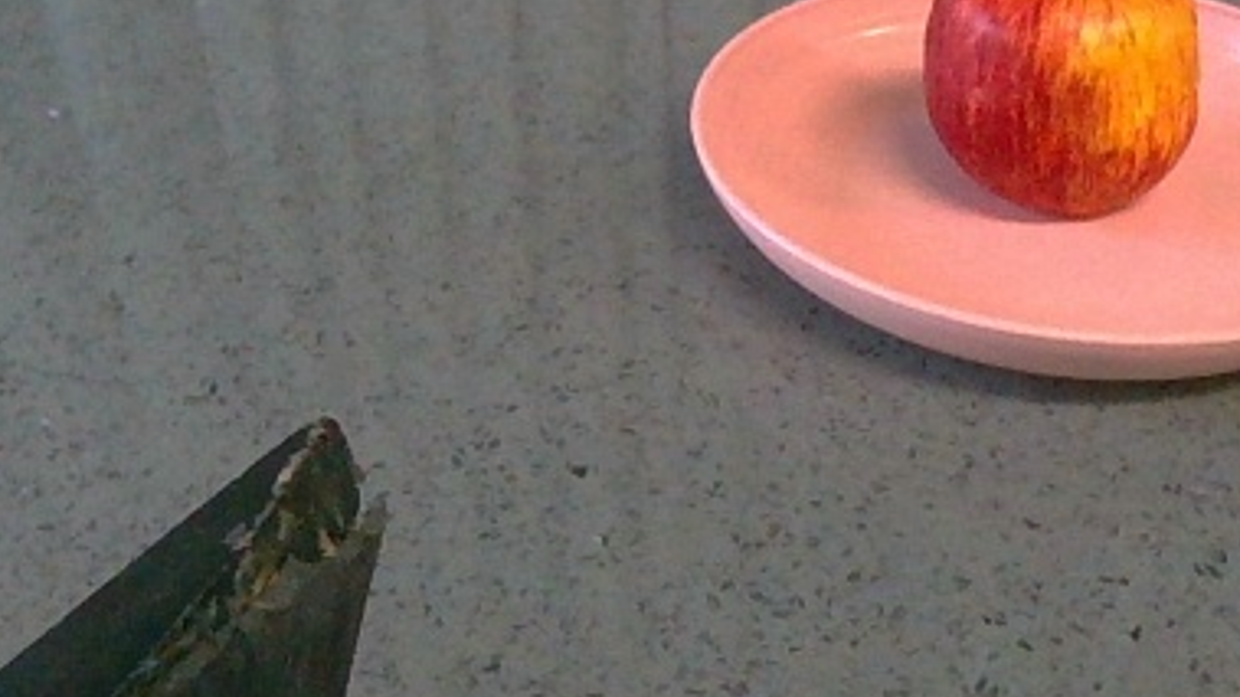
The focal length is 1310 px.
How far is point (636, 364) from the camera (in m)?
0.294
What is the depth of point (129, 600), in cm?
7.7
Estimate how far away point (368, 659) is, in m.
0.223
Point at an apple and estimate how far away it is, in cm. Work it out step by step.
Position in the image: (1061, 37)
Opposite edges: (924, 76), (1199, 76)
Apparent size = 1199 - 924 = 275 px
Actual size ≈ 6.7 cm
Depth = focal length × actual size / apparent size = 1310 × 6.7 / 275 = 31.9 cm
